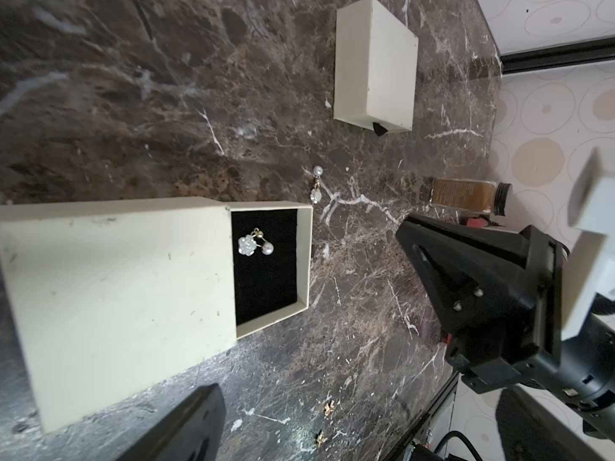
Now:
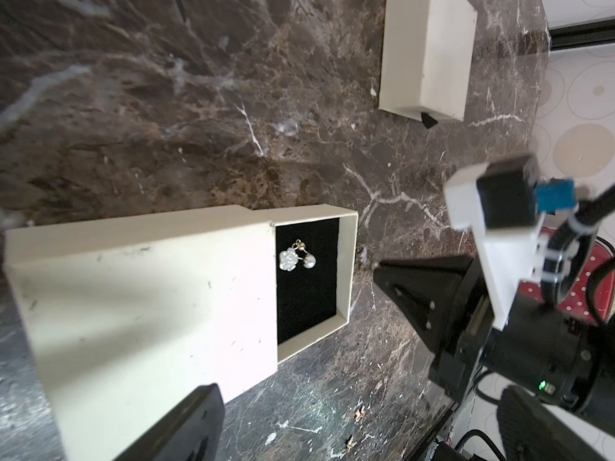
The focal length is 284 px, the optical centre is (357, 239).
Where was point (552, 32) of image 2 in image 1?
[503, 58]
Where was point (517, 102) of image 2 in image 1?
[472, 119]
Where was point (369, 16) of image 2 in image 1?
[321, 39]
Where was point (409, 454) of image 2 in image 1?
[386, 457]
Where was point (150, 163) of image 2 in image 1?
[119, 157]
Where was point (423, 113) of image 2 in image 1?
[374, 123]
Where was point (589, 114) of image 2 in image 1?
[540, 130]
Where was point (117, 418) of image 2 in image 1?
[83, 369]
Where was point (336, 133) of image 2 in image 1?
[293, 138]
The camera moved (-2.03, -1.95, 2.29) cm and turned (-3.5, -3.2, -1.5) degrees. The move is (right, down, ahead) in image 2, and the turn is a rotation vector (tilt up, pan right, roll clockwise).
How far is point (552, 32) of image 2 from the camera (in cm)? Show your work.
Match in image 1: (503, 58)
Lens distortion: small, but non-square pixels can throw off triangulation
Estimated depth ~ 59.9 cm
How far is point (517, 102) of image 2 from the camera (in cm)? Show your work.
Match in image 1: (472, 119)
Lens distortion: small, but non-square pixels can throw off triangulation
Estimated depth ~ 48.1 cm
